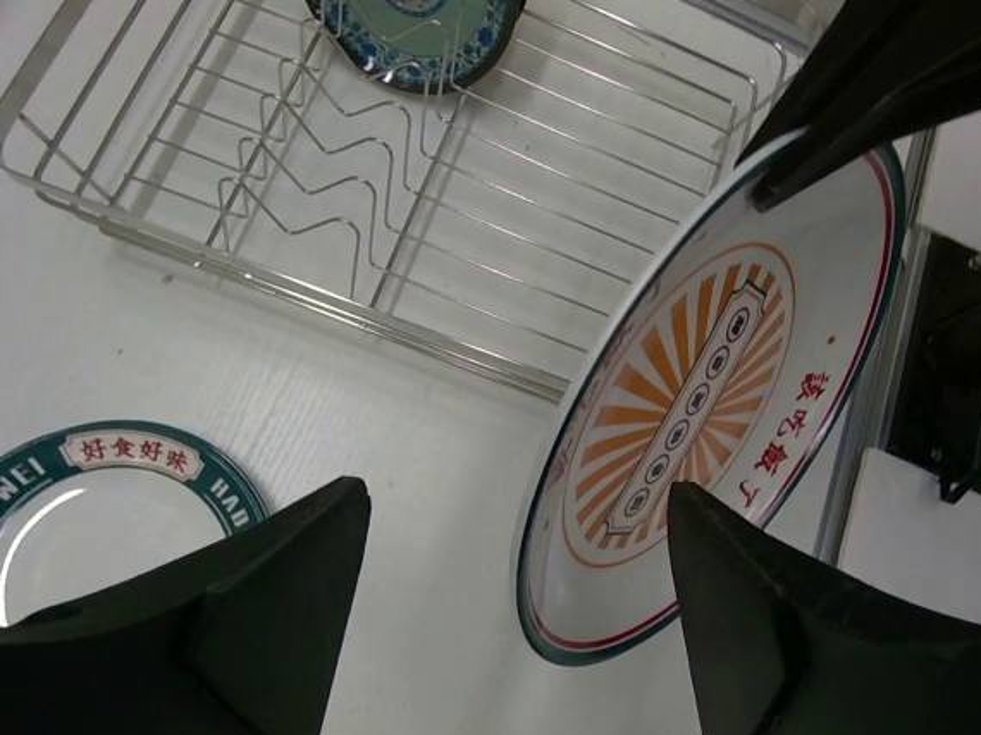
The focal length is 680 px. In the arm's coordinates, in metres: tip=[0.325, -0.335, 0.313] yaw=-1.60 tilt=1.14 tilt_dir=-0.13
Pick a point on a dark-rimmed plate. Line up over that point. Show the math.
Dark-rimmed plate: pixel (102, 500)
Where the gripper would land: (513, 495)
Error right in the image: about -0.198 m
Error up in the image: about 0.031 m
Image right, in the arm's axes = (cos(yaw), sin(yaw)) = (cos(-1.60), sin(-1.60)) = (-0.029, -1.000)
Image up, in the arm's axes = (-sin(yaw), cos(yaw)) = (1.000, -0.029)
Move = error right * image right + error up * image up = -0.198 * (-0.029, -1.000) + 0.031 * (1.000, -0.029) = (0.037, 0.197) m
Target = tip + move = (0.325, -0.335) + (0.037, 0.197) = (0.362, -0.138) m
Length of the move = sqrt(0.037^2 + 0.197^2) = 0.200 m
Lined up to begin with (within 0.02 m)? 0.200 >= 0.02, so no
